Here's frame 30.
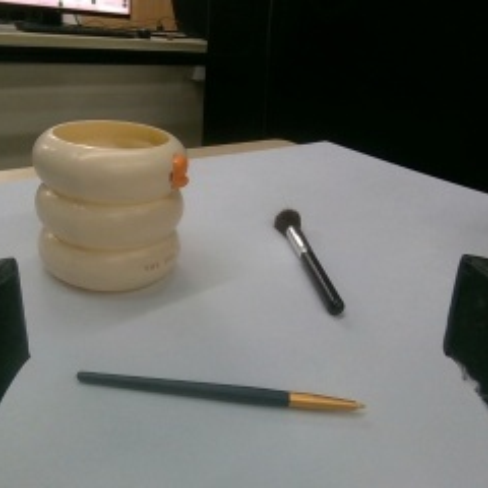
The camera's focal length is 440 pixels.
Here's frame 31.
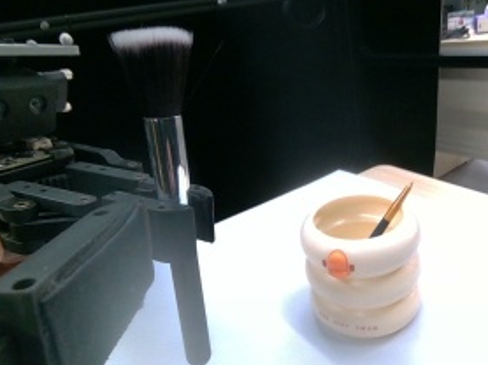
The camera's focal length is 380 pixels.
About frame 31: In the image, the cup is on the right.
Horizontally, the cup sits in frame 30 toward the left.
